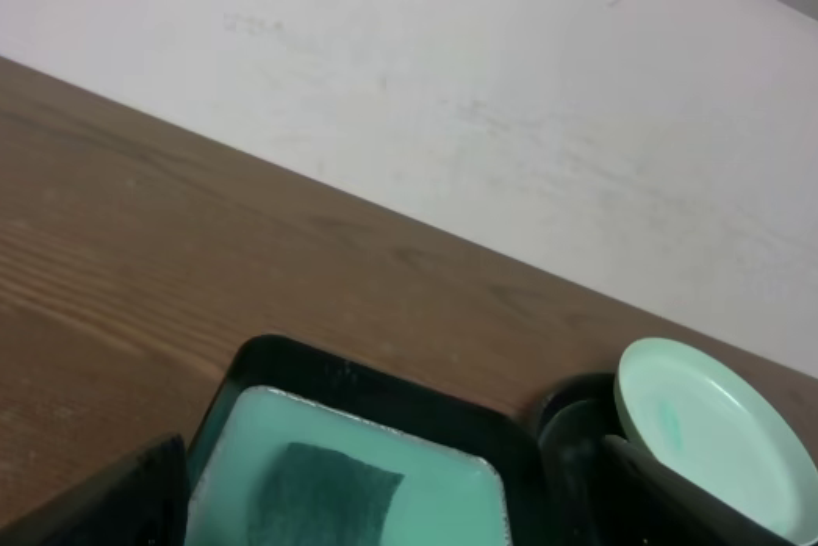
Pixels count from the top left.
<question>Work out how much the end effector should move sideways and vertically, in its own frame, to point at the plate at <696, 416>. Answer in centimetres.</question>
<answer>right by 27.0 centimetres and down by 23.0 centimetres</answer>
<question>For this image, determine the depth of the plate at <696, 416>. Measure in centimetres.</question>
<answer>44.3 centimetres</answer>
